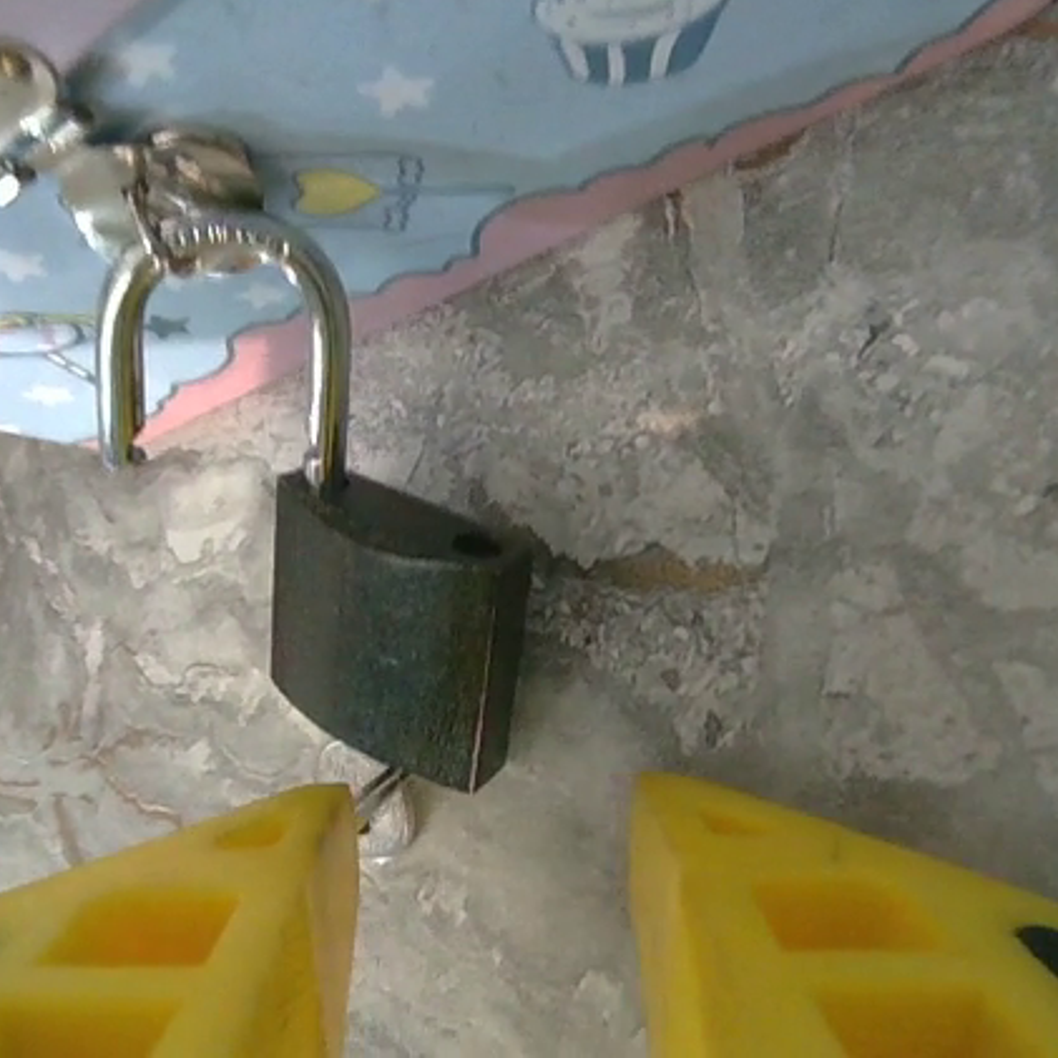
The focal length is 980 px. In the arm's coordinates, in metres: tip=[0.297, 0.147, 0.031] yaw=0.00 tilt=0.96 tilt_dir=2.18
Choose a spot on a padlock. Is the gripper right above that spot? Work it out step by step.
Padlock: pixel (393, 632)
Where the gripper would land: (593, 816)
Offset right in the picture ≈ -0.008 m
Offset up in the picture ≈ 0.019 m
Picture right, in the arm's axes = (cos(yaw), sin(yaw)) = (cos(0.00), sin(0.00)) = (1.000, 0.000)
Picture up, in the arm's axes = (-sin(yaw), cos(yaw)) = (0.000, 1.000)
Move = offset right × picture right + offset up × picture up = -0.008 × (1.000, 0.000) + 0.019 × (0.000, 1.000) = (-0.008, 0.019) m
Goal = tip + move = (0.297, 0.147) + (-0.008, 0.019) = (0.289, 0.166) m
Length of the move = √((-0.008)² + 0.019²) = 0.021 m
Lined up (within 0.02 m)? 0.021 ≥ 0.02, so no
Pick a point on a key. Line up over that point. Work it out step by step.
Key: pixel (388, 812)
Where the gripper would land: (593, 816)
Offset right in the picture ≈ -0.030 m
Offset up in the picture ≈ 0.000 m
Picture right, in the arm's axes = (cos(yaw), sin(yaw)) = (cos(0.00), sin(0.00)) = (1.000, 0.000)
Picture up, in the arm's axes = (-sin(yaw), cos(yaw)) = (0.000, 1.000)
Move = offset right × picture right + offset up × picture up = -0.030 × (1.000, 0.000) + 0.000 × (0.000, 1.000) = (-0.030, 0.000) m
Goal = tip + move = (0.297, 0.147) + (-0.030, 0.000) = (0.267, 0.147) m
Length of the move = √((-0.030)² + 0.000²) = 0.030 m
Lined up before the move (within 0.02 m)? 0.030 ≥ 0.02, so no
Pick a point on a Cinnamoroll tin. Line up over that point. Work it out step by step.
Cinnamoroll tin: pixel (430, 3)
Where the gripper would land: (593, 816)
Offset right in the picture ≈ 0.020 m (measured parallel to the ground, though from here the point appears left of the landing spot)
Offset up in the picture ≈ 0.065 m
Picture right, in the arm's axes = (cos(yaw), sin(yaw)) = (cos(0.00), sin(0.00)) = (1.000, 0.000)
Picture up, in the arm's axes = (-sin(yaw), cos(yaw)) = (0.000, 1.000)
Move = offset right × picture right + offset up × picture up = 0.020 × (1.000, 0.000) + 0.065 × (0.000, 1.000) = (0.020, 0.065) m
Goal = tip + move = (0.297, 0.147) + (0.020, 0.065) = (0.317, 0.212) m
Length of the move = √(0.020² + 0.065²) = 0.068 m
Lined up before the move (within 0.02 m)? 0.068 ≥ 0.02, so no
